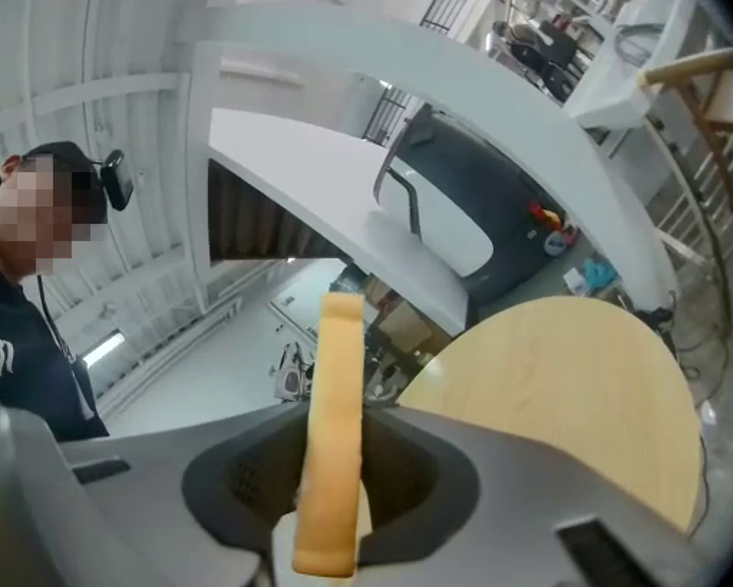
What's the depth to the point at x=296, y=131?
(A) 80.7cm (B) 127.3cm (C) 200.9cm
(C) 200.9cm
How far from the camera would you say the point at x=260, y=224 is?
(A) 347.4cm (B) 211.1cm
(B) 211.1cm
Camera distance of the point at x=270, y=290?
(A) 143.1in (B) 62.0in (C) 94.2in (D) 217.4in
(A) 143.1in
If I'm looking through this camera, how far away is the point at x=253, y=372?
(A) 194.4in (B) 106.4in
(B) 106.4in
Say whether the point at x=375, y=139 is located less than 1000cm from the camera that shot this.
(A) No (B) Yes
(B) Yes
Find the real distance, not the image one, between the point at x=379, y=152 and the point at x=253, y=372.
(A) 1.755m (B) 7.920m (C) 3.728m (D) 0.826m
(C) 3.728m
